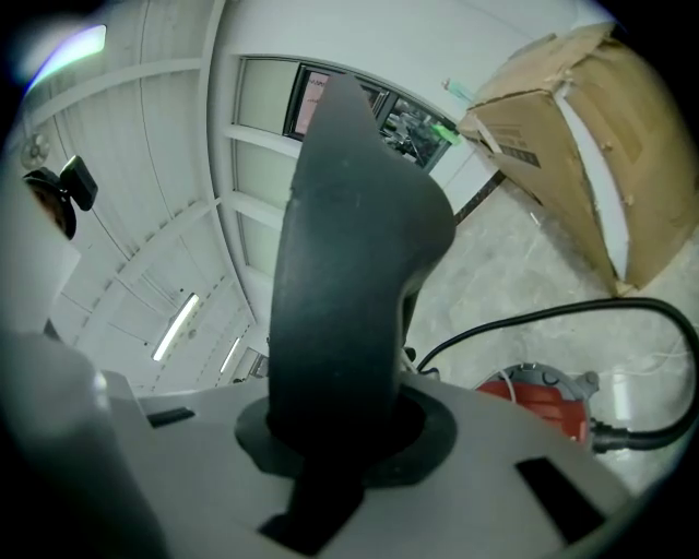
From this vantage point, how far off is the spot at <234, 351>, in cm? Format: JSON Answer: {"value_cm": 417.9}
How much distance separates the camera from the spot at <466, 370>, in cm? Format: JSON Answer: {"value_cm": 65.8}
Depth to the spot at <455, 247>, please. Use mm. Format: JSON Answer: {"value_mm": 1198}
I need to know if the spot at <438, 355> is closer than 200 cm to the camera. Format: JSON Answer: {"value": true}
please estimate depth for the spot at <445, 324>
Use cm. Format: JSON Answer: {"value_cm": 96.4}
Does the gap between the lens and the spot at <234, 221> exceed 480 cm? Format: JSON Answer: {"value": false}
